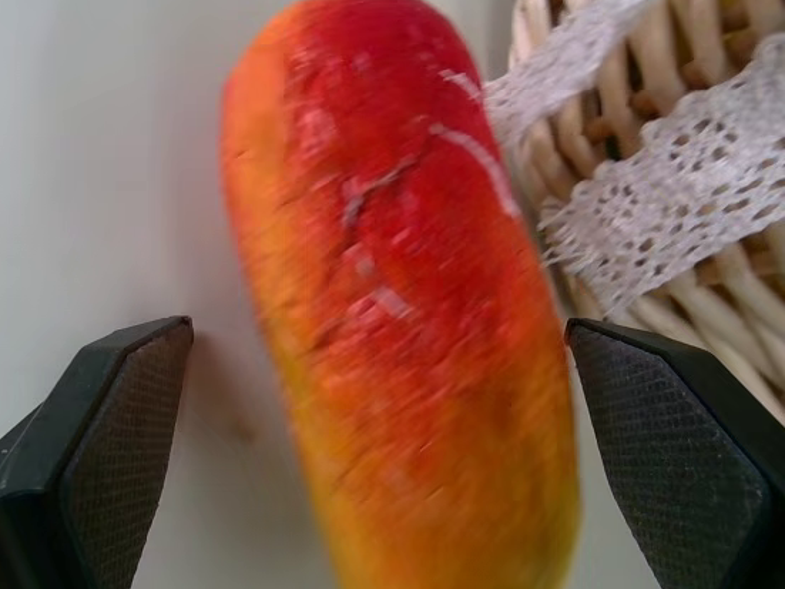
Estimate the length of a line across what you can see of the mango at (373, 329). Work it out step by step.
True size ≈ 4.5 cm
Endpoints: (272, 360), (545, 278)
Size in the image = √((545 − 272)² + (360 − 278)²) = 285 px
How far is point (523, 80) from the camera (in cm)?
13.0
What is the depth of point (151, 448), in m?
0.082
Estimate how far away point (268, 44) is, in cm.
8.4
